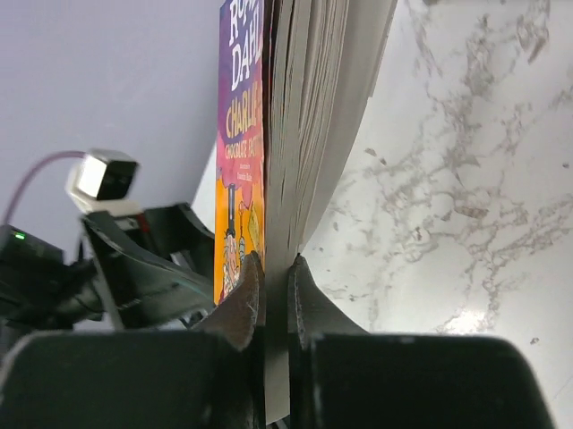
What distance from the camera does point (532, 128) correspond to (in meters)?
0.27

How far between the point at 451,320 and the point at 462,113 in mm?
183

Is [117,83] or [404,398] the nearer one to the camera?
[404,398]

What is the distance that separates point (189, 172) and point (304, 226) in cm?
62.1

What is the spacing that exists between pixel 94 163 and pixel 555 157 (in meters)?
0.36

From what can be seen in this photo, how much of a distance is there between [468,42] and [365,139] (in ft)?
0.43

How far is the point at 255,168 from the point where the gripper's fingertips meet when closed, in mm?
42

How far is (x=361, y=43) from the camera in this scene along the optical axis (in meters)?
0.13

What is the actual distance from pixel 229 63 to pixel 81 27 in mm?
463

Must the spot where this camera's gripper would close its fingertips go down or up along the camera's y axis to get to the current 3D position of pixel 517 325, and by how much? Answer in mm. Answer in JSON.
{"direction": "down", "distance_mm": 62}

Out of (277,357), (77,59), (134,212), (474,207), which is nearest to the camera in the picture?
(277,357)

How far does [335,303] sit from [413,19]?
0.32 m

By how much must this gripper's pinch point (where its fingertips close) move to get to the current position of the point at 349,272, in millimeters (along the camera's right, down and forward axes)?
(72, 41, 231)

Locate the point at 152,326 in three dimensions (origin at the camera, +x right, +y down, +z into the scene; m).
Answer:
(-0.099, 0.084, 0.261)

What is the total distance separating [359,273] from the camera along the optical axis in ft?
1.21

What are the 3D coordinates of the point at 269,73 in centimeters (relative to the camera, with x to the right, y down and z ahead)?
(-0.6, -4.9, 12.1)

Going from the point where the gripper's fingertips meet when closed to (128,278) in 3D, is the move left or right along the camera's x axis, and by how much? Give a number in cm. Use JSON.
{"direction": "left", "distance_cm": 11.5}

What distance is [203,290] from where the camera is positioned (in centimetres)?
25.1

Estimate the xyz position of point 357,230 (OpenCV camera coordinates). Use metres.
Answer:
(0.079, 0.016, 0.380)

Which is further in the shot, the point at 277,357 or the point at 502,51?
the point at 502,51

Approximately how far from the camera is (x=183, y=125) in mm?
661

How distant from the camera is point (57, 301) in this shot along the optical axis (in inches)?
12.27

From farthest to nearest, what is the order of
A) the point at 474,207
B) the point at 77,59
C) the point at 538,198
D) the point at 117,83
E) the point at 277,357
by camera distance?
1. the point at 117,83
2. the point at 77,59
3. the point at 474,207
4. the point at 538,198
5. the point at 277,357

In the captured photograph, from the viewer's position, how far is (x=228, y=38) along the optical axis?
0.19 meters

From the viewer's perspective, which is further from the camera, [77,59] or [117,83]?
[117,83]

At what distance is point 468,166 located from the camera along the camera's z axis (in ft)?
0.99

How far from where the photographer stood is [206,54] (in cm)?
62.1
